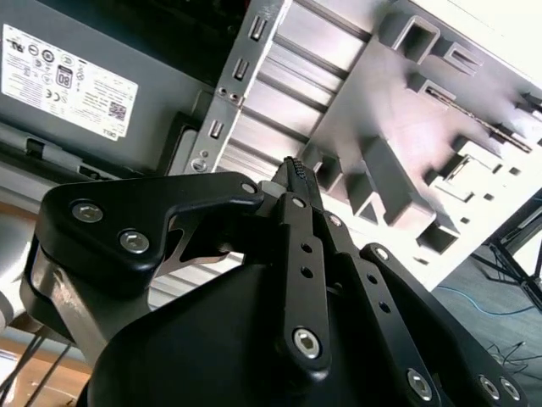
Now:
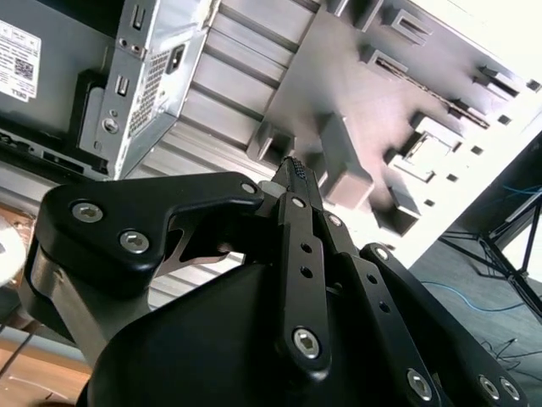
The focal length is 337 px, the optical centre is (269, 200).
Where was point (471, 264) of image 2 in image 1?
[480, 269]
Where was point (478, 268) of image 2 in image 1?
[487, 272]
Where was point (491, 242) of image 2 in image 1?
[502, 247]
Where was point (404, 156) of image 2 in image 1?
[445, 177]
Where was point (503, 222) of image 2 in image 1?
[515, 228]
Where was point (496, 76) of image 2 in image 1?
[540, 104]
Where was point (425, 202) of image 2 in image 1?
[461, 220]
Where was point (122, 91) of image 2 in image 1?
[215, 134]
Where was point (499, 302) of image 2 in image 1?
[507, 305]
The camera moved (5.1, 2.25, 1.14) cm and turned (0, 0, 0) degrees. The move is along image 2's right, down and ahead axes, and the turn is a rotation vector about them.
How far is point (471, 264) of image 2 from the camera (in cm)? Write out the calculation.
Same point in image 1: (480, 269)
Lens distortion: small
Corrected for the turn = (480, 269) rotated by (0, 0, 0) degrees = (480, 269)
Disparity in x = 480 - 471 = 9 px, too small to triangulate
Estimated depth: about 155.0 cm
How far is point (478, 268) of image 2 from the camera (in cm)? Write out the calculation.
Same point in image 1: (487, 272)
Lens distortion: small
Corrected for the turn = (487, 272) rotated by (0, 0, 0) degrees = (487, 272)
Disparity in x = 487 - 478 = 9 px, too small to triangulate
Estimated depth: about 156.0 cm
